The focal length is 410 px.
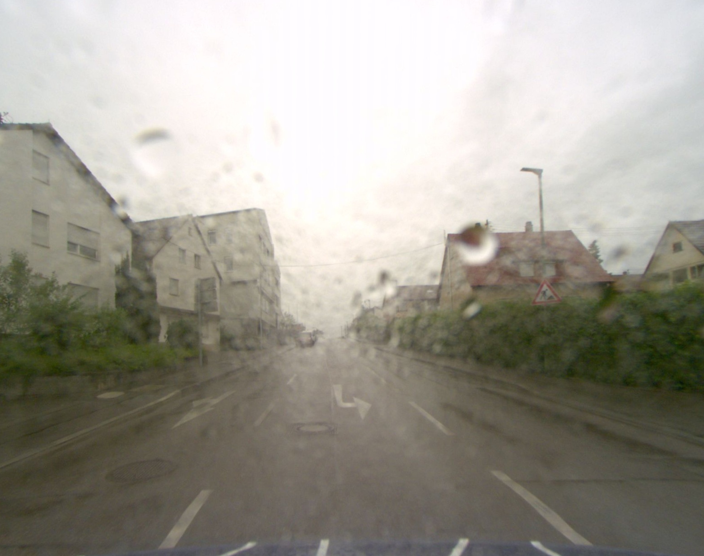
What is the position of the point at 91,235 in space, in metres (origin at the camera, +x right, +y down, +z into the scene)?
(-12.54, -1.99, 19.41)

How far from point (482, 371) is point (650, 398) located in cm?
601

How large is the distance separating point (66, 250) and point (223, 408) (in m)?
13.6

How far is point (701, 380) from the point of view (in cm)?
948

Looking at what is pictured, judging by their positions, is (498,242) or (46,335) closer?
(46,335)

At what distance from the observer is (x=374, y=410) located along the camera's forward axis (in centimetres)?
848

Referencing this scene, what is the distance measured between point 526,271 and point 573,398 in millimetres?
23991

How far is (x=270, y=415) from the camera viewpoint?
8090 mm

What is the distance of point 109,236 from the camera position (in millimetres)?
20320

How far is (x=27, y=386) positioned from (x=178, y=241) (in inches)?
955

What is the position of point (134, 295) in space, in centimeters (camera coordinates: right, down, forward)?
(-1023, 84, 1870)

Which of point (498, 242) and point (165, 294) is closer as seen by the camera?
point (165, 294)

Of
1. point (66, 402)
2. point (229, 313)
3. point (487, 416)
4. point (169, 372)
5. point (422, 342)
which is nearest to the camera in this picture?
point (487, 416)

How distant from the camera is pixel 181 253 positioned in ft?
111

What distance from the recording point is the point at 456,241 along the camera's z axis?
35553mm

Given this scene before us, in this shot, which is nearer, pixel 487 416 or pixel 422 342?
pixel 487 416

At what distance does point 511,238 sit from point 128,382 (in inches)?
1268

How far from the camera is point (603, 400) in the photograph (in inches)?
413

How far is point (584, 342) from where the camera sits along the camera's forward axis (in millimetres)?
10926

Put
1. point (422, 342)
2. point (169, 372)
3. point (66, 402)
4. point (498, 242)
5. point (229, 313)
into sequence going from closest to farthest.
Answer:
point (66, 402), point (169, 372), point (422, 342), point (498, 242), point (229, 313)

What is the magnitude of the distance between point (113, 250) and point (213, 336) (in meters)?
17.6

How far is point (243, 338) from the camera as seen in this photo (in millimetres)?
38892

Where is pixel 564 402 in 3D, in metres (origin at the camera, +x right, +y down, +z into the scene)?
(4.65, 2.77, 9.09)
